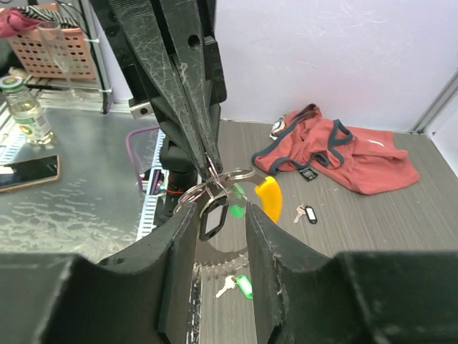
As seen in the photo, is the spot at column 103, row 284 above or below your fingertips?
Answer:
The spot at column 103, row 284 appears below the fingertips in the photo.
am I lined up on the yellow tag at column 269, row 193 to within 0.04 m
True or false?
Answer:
false
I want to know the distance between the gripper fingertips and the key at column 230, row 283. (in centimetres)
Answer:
It's 43.4 cm.
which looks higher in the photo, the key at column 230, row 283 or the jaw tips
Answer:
In the photo, the jaw tips appear higher than the key at column 230, row 283.
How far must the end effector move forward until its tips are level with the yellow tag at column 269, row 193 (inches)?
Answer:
About 1.8 in along the axis.
